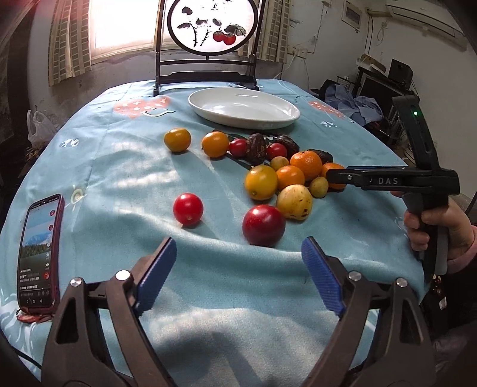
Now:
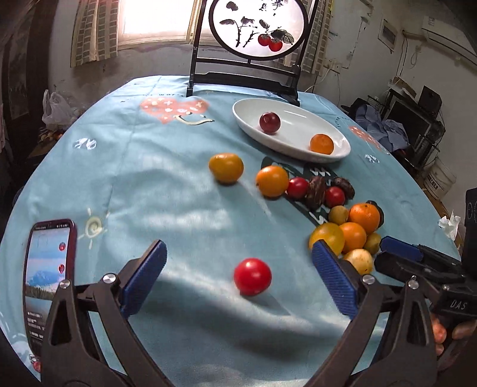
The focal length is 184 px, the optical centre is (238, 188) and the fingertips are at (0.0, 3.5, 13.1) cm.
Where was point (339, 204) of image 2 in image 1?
[278, 156]
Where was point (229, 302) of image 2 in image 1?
[167, 228]
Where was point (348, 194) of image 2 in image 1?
[290, 148]
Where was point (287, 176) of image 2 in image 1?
[227, 139]
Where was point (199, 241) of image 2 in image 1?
[153, 192]
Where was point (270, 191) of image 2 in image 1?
[213, 151]
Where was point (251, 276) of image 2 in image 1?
[184, 205]
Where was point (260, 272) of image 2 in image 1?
[192, 202]
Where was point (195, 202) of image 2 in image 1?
[152, 167]
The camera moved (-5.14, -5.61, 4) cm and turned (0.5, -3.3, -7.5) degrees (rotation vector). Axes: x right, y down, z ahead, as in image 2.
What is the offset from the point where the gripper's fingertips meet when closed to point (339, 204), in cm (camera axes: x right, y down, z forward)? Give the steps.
Same point in image 1: (278, 156)
Lens distortion: too large to triangulate
Depth ≈ 21.8 cm
Right of the camera ≈ 13.4 cm
Down from the camera ≈ 2.1 cm
Offset = (right, down, depth) - fingertips = (13.4, 2.1, 21.8) - (0.0, 3.5, 13.1) = (13.4, -1.4, 8.7) cm
If I closed now, would that point be between the fingertips? no
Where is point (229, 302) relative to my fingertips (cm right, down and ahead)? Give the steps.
Same point in image 1: (167, 228)
Lens distortion: too large to triangulate
Depth ≈ 11.9 cm
Right of the camera ≈ -0.7 cm
Down from the camera ≈ 8.6 cm
Offset = (right, down, depth) - fingertips = (-0.7, 8.6, 11.9) - (0.0, 3.5, 13.1) = (-0.7, 5.1, -1.2) cm
If I closed now, would that point be between the fingertips? no
